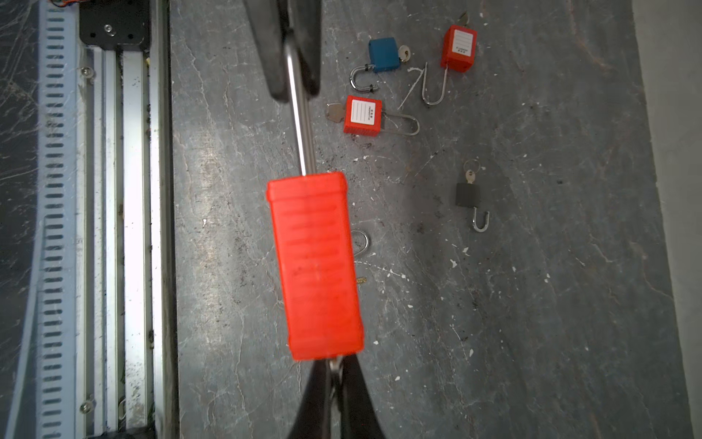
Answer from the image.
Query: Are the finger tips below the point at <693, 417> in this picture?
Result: No.
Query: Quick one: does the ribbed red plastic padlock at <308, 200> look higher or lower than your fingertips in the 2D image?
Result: In the 2D image, the ribbed red plastic padlock at <308, 200> appears higher than the fingertips.
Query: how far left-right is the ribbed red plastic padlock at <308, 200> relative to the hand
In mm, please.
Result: Probably 6 millimetres left.
